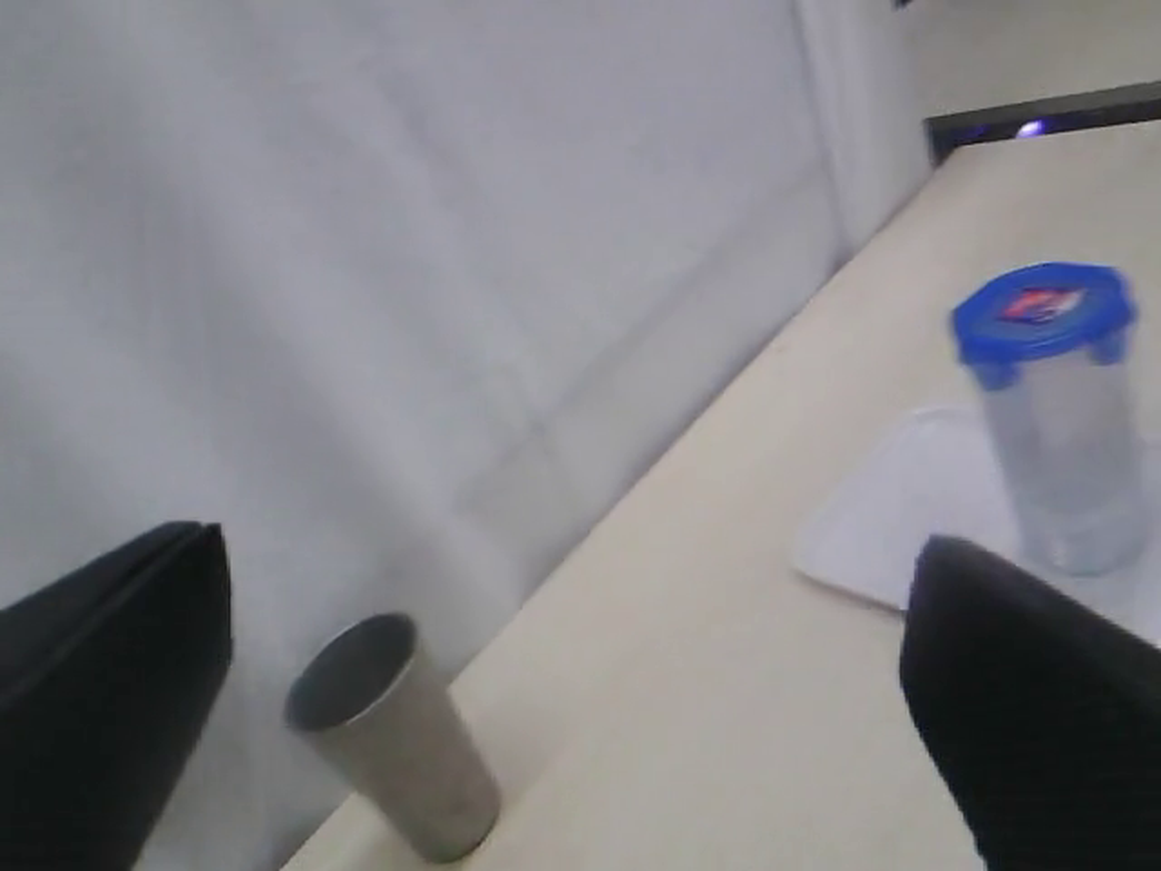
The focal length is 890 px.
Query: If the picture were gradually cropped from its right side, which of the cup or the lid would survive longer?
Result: the cup
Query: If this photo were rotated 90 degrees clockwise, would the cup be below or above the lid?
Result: above
